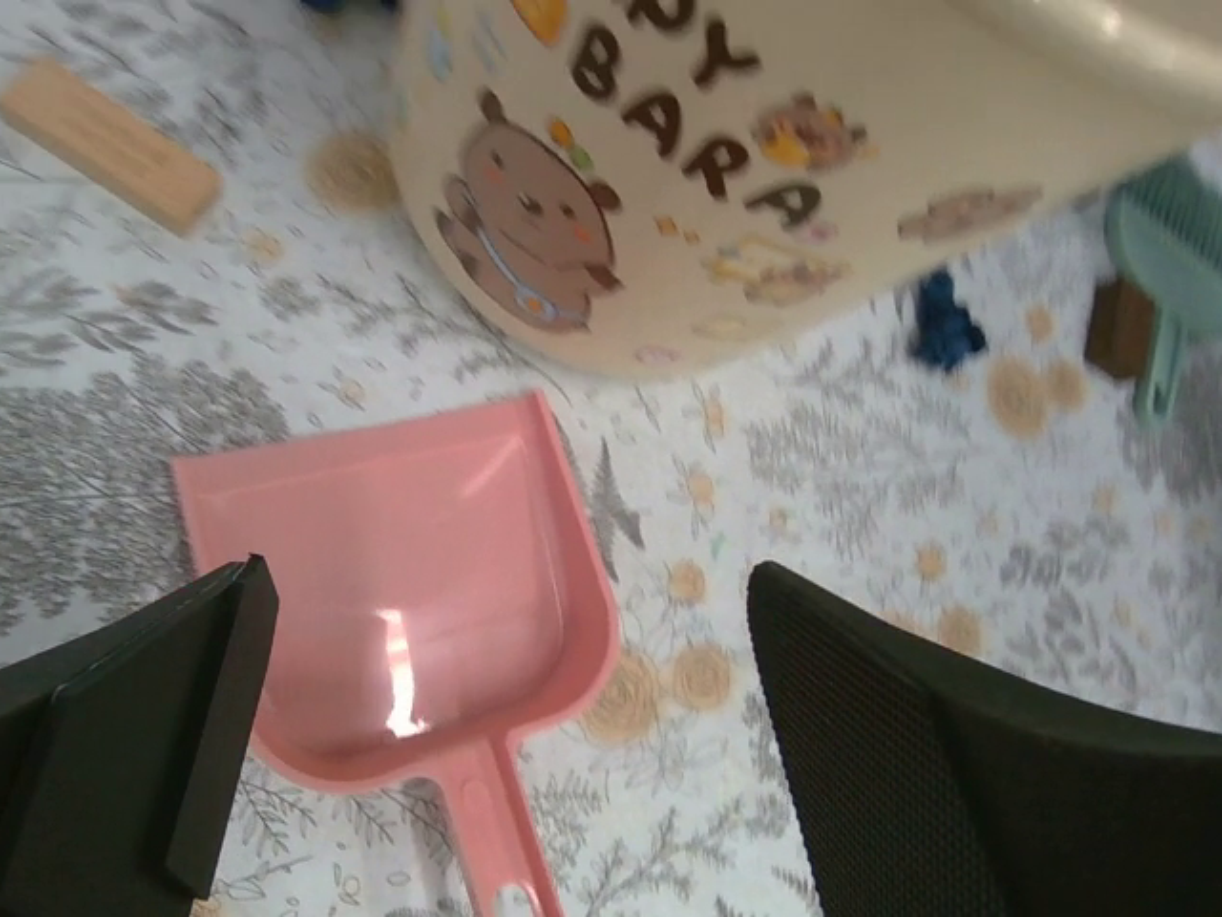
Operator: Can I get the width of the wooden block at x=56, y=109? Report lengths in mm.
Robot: about 29mm
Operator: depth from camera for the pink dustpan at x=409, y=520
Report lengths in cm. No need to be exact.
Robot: about 31cm
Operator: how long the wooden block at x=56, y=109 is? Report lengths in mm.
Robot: about 79mm
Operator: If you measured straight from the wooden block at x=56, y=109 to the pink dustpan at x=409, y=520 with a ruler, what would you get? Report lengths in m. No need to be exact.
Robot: about 0.20m
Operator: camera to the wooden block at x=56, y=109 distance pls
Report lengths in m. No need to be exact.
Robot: about 0.29m
